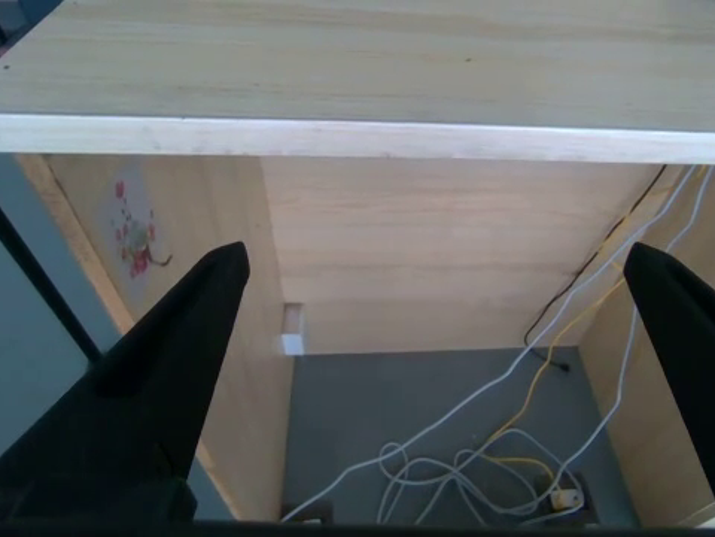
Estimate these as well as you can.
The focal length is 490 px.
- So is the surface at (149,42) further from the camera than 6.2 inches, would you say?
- yep
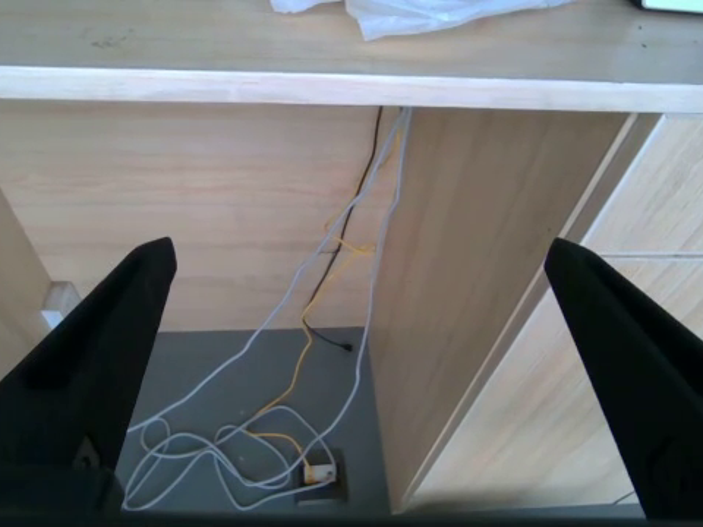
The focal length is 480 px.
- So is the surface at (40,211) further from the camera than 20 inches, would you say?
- yep
